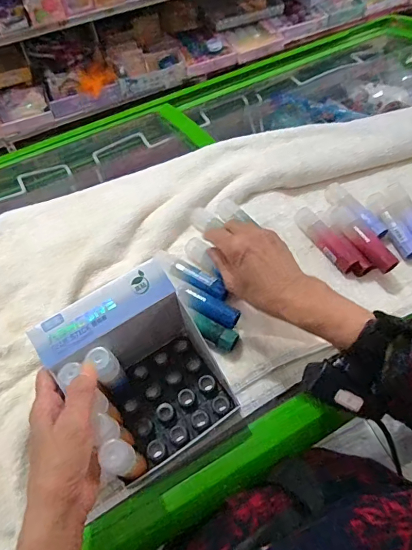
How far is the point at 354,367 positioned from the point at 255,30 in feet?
6.372

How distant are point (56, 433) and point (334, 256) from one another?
13.91 inches

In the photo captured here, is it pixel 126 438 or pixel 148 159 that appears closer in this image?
pixel 126 438

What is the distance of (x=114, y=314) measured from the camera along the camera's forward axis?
0.354 m

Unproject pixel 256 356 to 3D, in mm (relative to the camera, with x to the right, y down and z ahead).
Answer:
(53, 86, 438)

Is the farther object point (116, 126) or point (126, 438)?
point (116, 126)

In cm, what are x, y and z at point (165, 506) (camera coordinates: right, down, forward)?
(-3.7, 21.3, 38.0)

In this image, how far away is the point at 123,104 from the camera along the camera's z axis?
5.558 feet

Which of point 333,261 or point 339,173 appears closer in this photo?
point 333,261

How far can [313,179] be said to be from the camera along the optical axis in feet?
1.834

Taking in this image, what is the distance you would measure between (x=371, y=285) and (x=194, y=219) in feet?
0.754

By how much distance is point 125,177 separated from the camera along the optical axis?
0.590m

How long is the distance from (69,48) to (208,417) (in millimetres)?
1731

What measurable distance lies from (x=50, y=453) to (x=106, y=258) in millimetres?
246

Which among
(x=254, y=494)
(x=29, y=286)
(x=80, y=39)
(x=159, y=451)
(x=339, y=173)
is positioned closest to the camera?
(x=254, y=494)

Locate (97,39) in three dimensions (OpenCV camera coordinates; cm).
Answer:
(-44.2, -95.1, 166.8)

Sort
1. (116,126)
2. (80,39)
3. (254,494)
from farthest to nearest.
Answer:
(80,39) → (116,126) → (254,494)

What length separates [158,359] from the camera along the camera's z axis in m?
0.431

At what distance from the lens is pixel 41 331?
1.122ft

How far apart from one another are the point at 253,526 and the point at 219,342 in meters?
0.165

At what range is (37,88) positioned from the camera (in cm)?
166.3

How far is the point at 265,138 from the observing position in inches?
24.22

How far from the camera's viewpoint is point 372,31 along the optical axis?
934 millimetres
